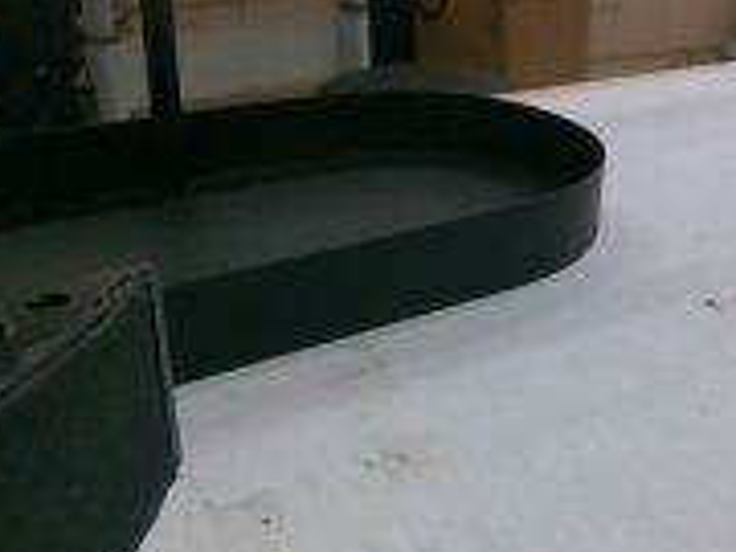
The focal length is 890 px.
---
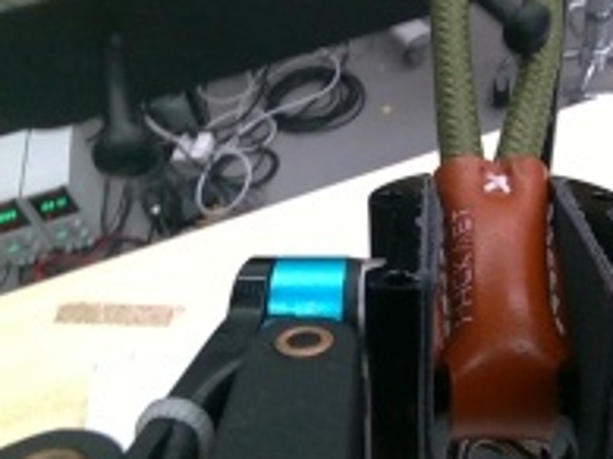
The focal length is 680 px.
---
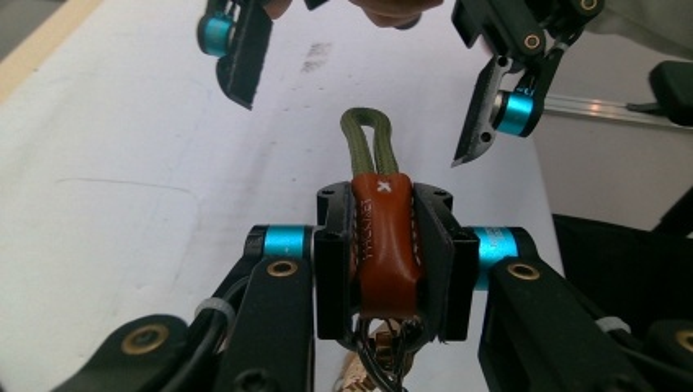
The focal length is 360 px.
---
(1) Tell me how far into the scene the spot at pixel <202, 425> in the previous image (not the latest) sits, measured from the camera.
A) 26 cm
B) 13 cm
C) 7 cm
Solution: C)
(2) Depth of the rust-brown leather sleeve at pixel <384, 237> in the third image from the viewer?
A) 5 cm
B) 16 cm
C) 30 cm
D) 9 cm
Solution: D)
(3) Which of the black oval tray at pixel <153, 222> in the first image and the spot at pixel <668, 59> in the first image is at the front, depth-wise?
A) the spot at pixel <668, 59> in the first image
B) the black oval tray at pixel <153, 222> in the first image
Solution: B)
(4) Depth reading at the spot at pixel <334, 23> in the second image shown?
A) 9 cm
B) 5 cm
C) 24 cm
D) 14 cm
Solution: D)
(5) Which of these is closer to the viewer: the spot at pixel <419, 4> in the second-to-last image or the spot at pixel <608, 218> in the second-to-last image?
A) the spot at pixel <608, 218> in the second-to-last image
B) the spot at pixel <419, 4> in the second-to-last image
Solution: A)
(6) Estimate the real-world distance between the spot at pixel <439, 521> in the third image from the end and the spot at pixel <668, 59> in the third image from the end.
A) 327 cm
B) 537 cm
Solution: A)
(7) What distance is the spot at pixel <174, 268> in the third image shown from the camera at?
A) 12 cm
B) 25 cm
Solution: B)
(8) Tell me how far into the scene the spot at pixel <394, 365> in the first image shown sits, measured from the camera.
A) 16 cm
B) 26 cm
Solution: B)
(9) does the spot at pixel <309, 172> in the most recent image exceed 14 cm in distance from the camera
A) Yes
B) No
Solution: A)
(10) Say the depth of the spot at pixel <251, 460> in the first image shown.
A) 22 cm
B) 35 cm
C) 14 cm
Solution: A)
